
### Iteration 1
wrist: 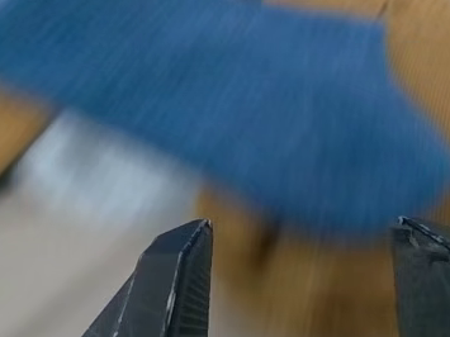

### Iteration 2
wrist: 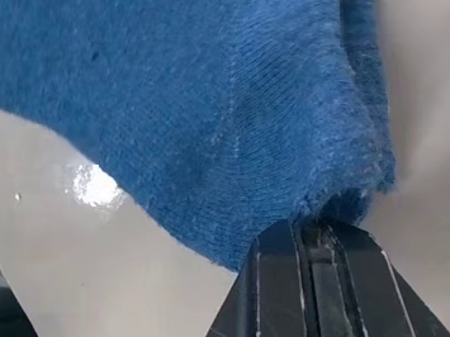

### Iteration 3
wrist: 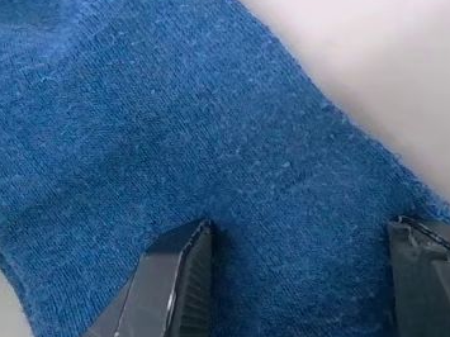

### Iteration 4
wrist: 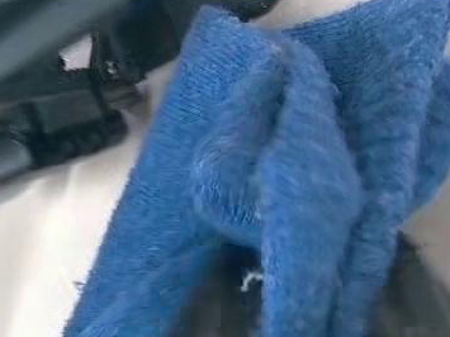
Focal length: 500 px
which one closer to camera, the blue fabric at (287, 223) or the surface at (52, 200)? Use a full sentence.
Of the surface at (52, 200) and the blue fabric at (287, 223), the one nearer the lens is the blue fabric at (287, 223).
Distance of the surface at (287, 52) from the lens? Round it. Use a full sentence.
From where the picture was taken, the surface at (287, 52) is about 0.09 m away.
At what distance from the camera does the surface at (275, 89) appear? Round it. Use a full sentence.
The range from the camera to the surface at (275, 89) is 0.08 m.
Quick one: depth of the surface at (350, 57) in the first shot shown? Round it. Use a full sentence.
Relative to the camera, the surface at (350, 57) in the first shot shown sits at a depth of 0.15 m.
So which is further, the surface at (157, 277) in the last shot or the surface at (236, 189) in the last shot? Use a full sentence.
From the camera's viewpoint, the farther of the surface at (157, 277) in the last shot and the surface at (236, 189) in the last shot is the surface at (157, 277) in the last shot.
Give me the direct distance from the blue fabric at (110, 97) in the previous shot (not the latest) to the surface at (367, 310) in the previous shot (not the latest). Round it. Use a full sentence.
The vector from the blue fabric at (110, 97) in the previous shot (not the latest) to the surface at (367, 310) in the previous shot (not the latest) has a length of 0.07 m.
